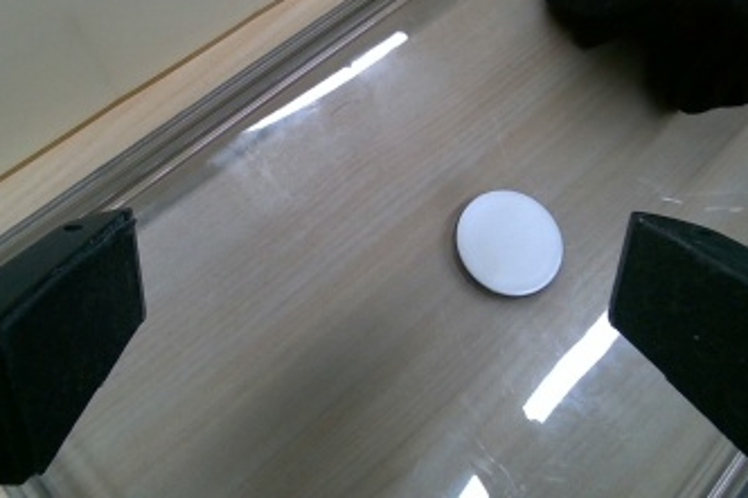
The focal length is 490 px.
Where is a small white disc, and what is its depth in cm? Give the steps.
Position in the image: (512, 242)
Endpoints: (456, 243), (562, 243)
Size in pixels = 562 - 456 = 106 px
Real size ≈ 3.5 cm
Distance from the camera = focal length * real size / size in pixels = 490 * 3.5 / 106 = 16.2 cm
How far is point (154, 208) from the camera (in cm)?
15.8
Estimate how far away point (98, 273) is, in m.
0.072
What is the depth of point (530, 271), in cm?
15.5
